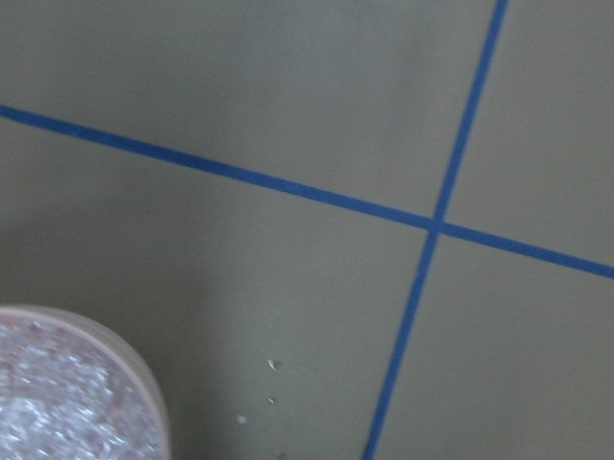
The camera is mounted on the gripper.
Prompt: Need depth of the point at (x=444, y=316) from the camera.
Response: 15.3 inches

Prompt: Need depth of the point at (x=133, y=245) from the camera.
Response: 14.3 inches

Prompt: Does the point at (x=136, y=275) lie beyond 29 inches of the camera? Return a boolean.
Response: False

